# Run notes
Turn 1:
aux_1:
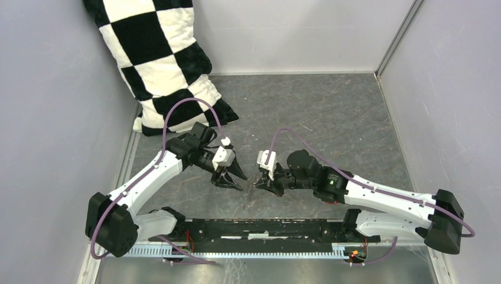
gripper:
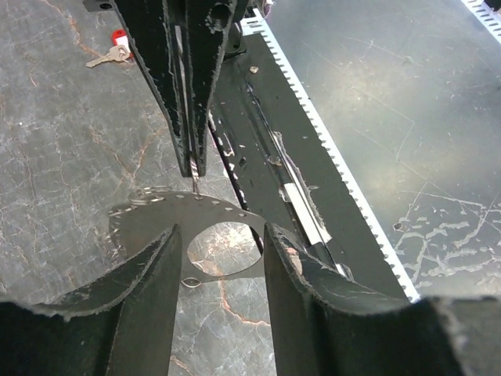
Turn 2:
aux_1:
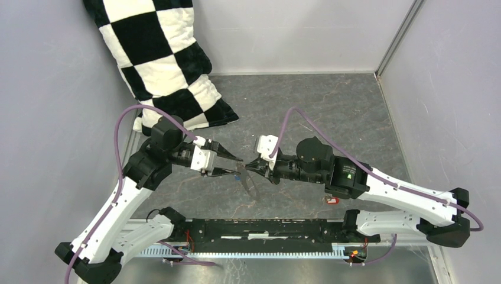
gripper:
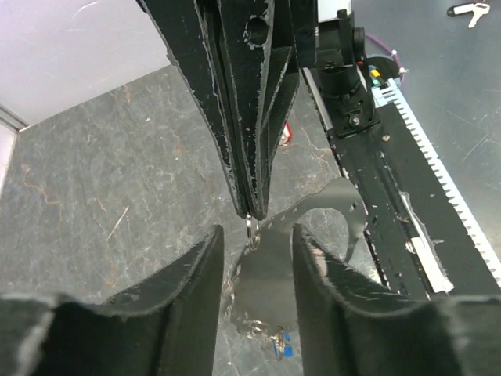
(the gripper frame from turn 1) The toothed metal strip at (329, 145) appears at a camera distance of 39.6 cm.
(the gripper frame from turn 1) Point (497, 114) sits 46.2 cm from the camera.
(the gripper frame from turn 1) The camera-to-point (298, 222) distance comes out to 34.9 cm.
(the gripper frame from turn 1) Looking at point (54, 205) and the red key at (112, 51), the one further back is the red key at (112, 51).
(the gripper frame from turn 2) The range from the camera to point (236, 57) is 11.8 cm.
